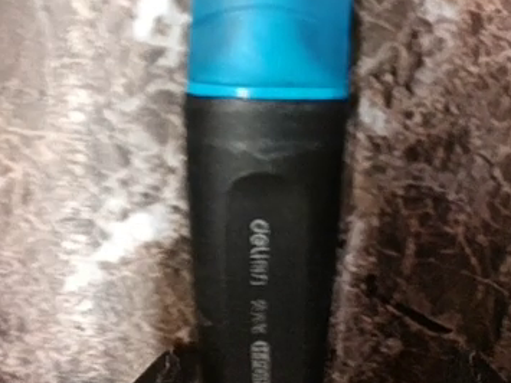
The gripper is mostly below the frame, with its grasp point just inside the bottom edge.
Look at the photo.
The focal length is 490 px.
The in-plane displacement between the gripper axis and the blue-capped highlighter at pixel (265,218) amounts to 0.9 cm to the left and 4.0 cm up.
